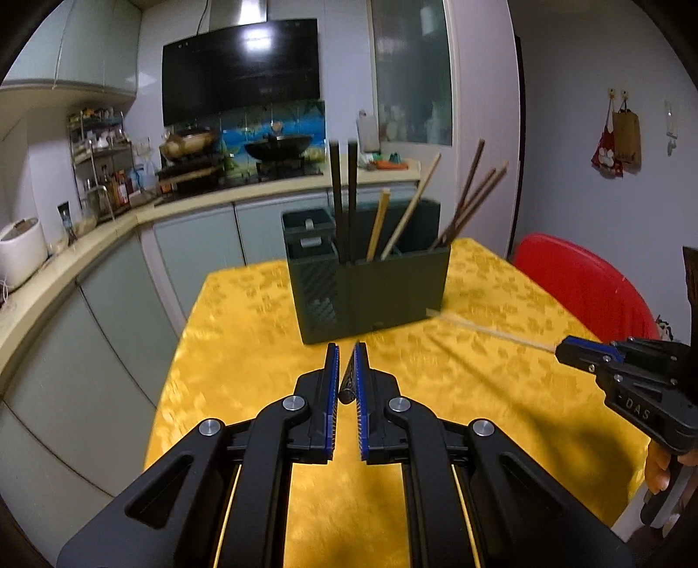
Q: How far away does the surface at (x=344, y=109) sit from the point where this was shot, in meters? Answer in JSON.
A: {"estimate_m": 1.292}
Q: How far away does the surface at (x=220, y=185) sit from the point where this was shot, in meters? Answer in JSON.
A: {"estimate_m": 0.998}
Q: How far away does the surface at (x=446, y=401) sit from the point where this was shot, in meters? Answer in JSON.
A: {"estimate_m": 0.264}
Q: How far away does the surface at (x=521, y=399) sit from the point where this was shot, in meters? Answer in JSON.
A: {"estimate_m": 0.247}
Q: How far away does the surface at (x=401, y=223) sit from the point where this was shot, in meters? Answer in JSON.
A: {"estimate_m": 0.333}
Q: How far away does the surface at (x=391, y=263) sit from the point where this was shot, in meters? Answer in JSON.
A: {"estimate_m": 0.318}
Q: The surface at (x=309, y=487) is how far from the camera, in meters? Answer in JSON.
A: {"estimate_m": 0.190}
